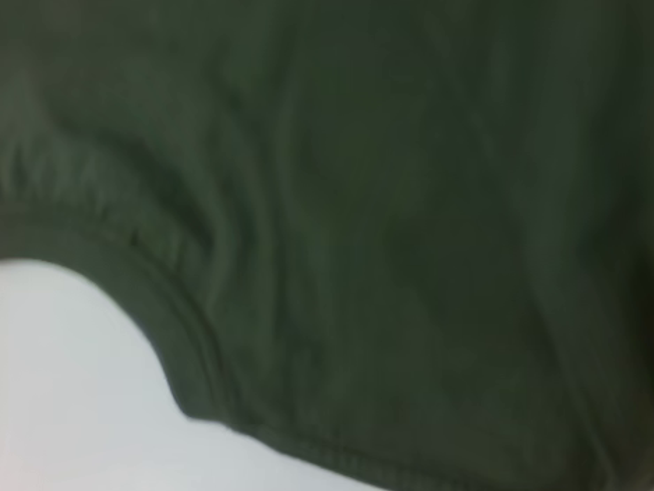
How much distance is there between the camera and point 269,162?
0.308 meters

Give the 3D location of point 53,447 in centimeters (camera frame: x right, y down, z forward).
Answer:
(-11.5, 8.5, 36.2)

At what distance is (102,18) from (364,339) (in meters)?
0.183

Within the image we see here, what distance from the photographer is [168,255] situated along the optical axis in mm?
331

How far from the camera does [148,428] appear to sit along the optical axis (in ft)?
1.098

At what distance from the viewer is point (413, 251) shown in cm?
27.5

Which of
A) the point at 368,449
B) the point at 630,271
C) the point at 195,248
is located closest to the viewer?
the point at 630,271

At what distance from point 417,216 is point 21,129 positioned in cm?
20.0

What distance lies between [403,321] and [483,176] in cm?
5.3

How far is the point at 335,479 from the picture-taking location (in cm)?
29.0

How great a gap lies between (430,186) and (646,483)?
107 millimetres

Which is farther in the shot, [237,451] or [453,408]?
[237,451]

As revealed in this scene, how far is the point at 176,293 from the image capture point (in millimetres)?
328

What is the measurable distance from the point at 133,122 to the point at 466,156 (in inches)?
5.78

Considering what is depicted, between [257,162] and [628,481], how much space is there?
0.163 metres

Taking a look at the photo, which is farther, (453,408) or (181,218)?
(181,218)

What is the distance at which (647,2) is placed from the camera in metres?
0.242

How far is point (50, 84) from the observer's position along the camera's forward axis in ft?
1.217

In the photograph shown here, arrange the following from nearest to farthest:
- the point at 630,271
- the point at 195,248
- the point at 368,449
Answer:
the point at 630,271
the point at 368,449
the point at 195,248

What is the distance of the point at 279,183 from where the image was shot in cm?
30.5

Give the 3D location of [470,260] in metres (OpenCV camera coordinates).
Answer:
(0.045, 0.005, 0.265)

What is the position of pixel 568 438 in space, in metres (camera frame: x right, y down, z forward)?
(0.070, 0.056, 0.247)

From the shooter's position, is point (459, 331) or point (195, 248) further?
point (195, 248)
